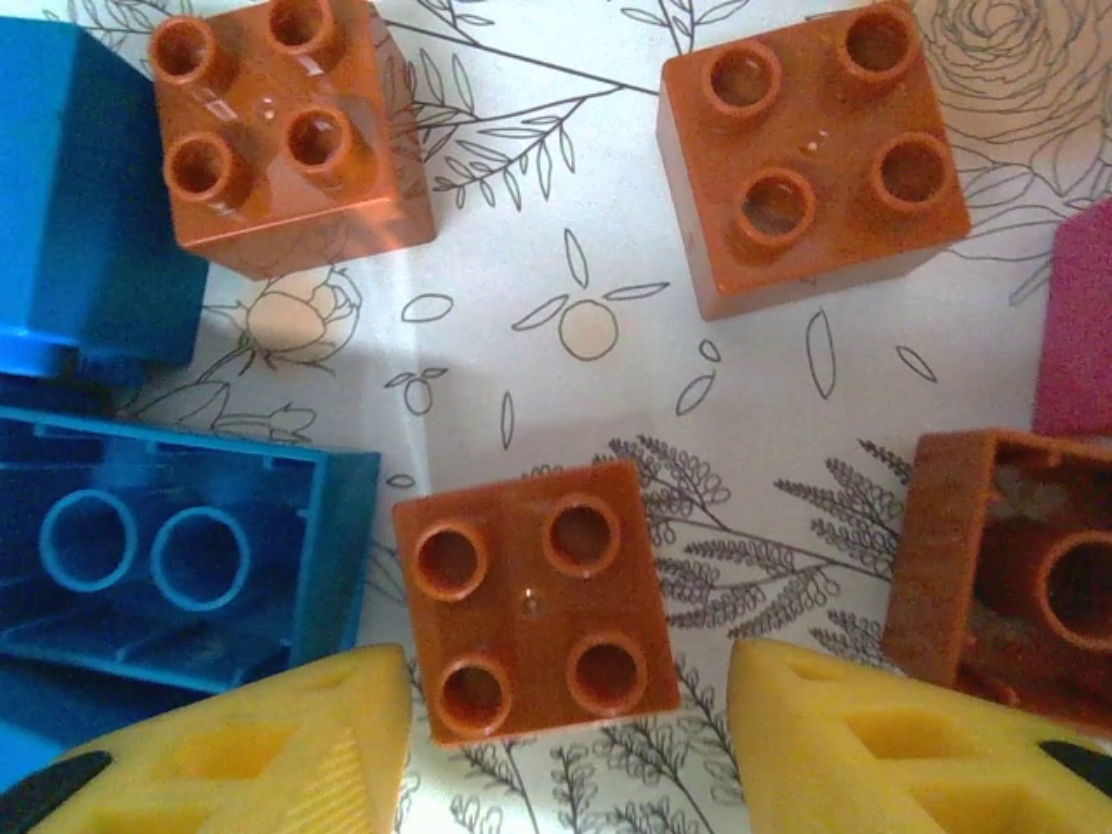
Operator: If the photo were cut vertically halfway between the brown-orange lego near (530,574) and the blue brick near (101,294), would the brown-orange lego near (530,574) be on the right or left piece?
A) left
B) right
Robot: B
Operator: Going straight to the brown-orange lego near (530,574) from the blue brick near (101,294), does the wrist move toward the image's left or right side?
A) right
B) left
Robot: A
